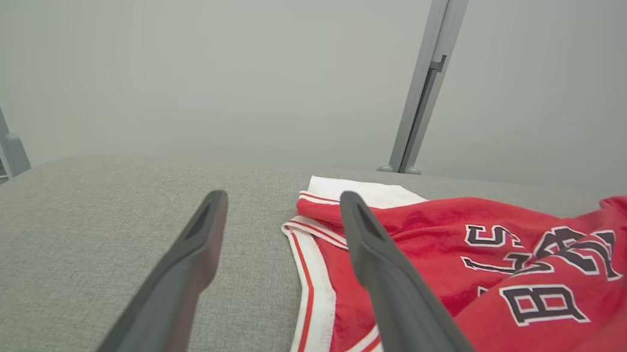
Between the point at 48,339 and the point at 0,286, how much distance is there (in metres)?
0.073

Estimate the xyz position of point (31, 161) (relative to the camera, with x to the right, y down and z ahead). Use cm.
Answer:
(-75.2, -3.9, 71.2)

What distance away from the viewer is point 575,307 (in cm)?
20.3

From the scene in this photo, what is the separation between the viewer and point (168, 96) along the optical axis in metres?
0.640

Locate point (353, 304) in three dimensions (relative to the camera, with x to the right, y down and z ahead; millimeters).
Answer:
(27, 87, 198)

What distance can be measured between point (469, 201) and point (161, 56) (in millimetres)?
627

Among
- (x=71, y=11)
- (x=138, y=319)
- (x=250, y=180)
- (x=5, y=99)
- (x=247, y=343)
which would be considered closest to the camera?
(x=138, y=319)

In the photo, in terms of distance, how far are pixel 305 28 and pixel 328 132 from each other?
0.225m

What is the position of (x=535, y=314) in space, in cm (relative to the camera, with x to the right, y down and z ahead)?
(14.4, 9.0, 19.4)

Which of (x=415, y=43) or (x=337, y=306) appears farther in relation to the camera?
(x=415, y=43)

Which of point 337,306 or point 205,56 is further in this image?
point 205,56

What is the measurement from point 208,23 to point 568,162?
2.922ft

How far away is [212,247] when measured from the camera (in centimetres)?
8.1

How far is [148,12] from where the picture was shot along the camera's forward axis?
559 mm

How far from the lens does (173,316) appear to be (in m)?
0.061

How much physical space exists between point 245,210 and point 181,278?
0.237 m

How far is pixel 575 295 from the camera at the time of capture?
0.209m

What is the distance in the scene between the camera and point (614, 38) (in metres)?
0.603

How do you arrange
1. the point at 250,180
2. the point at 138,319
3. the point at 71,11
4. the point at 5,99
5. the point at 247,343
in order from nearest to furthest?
1. the point at 138,319
2. the point at 247,343
3. the point at 250,180
4. the point at 71,11
5. the point at 5,99

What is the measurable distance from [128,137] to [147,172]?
408 millimetres

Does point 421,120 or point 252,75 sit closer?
point 252,75

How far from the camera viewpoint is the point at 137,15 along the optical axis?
1.834ft

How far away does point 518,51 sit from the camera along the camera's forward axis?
0.616 m
